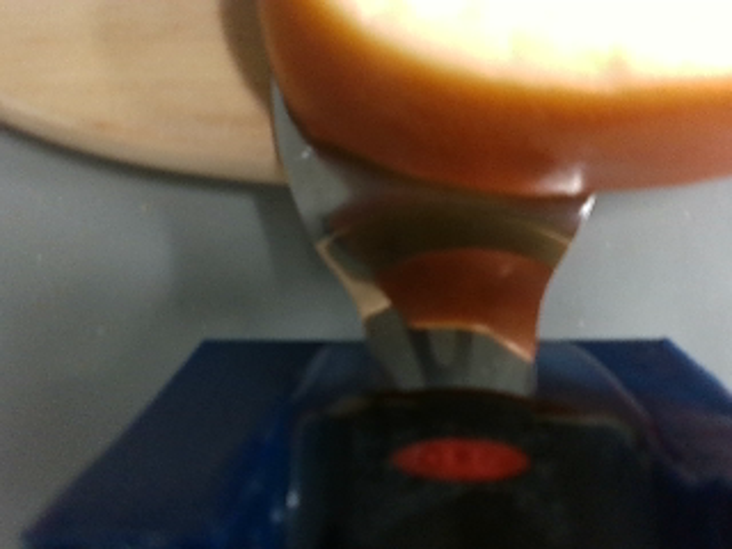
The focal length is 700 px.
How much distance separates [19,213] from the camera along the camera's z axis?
10.2 cm

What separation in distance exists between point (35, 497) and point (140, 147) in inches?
1.92

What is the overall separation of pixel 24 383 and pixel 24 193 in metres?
0.027

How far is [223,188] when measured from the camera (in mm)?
103

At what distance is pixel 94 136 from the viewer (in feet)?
0.298

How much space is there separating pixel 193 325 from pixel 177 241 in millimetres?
13

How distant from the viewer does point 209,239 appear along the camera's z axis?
0.332ft

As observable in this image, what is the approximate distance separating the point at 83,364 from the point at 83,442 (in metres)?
0.011

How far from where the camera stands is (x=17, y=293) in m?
0.099

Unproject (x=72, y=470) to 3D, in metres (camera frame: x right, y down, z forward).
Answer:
(-0.041, 0.026, 0.095)

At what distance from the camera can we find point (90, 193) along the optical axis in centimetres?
10.2

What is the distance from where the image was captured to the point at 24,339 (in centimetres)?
9.8

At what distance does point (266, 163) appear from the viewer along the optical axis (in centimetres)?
9.1

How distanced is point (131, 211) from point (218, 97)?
0.023 metres

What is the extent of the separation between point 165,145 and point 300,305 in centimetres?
2.8

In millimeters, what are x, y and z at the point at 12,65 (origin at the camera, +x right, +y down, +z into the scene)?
(-48, -27, 92)

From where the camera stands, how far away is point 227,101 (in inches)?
3.60

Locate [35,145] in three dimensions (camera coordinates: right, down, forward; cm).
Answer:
(-5.0, -1.9, 10.3)
